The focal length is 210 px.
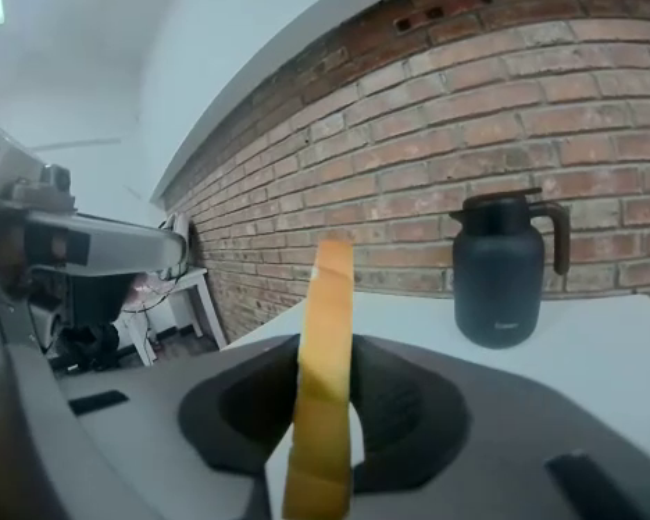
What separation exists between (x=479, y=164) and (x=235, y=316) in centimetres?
130.3

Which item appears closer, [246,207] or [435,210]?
[435,210]

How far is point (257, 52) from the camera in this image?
14.51 inches

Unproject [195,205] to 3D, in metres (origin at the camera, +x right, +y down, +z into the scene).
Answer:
(-0.798, -0.318, 1.154)

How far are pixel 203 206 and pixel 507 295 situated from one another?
1.30 m

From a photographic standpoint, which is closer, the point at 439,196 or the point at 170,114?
the point at 439,196

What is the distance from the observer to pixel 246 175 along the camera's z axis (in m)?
0.75

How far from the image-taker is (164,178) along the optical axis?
1161 mm

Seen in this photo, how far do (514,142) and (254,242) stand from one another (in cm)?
85.4

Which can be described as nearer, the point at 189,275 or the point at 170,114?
the point at 170,114

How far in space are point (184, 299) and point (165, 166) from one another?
1345 millimetres

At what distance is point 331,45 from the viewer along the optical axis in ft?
1.26

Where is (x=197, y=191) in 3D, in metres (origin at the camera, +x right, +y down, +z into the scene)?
(-0.741, -0.381, 1.082)

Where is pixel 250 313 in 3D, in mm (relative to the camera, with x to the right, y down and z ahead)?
(-376, 274, 1041)

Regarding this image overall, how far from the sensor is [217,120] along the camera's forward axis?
672 mm

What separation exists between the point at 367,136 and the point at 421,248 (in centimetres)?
28.1

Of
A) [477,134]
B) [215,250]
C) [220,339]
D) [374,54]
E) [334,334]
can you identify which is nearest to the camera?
[334,334]

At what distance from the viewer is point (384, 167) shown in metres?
0.43

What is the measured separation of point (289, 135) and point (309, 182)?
0.539 ft

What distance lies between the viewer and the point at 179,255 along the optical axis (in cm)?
13.4

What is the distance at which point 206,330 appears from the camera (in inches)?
69.07

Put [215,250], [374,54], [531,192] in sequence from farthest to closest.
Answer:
[215,250] → [374,54] → [531,192]

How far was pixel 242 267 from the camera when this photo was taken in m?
0.95
